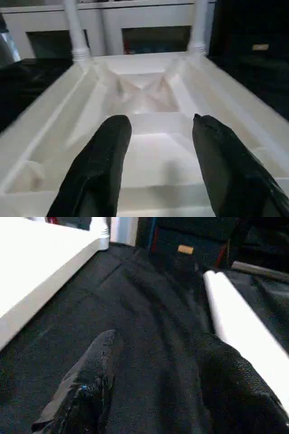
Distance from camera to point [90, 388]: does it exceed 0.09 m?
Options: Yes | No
No
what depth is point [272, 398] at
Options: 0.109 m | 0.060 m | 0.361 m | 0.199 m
0.060 m
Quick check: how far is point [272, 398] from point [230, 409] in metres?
0.018 m
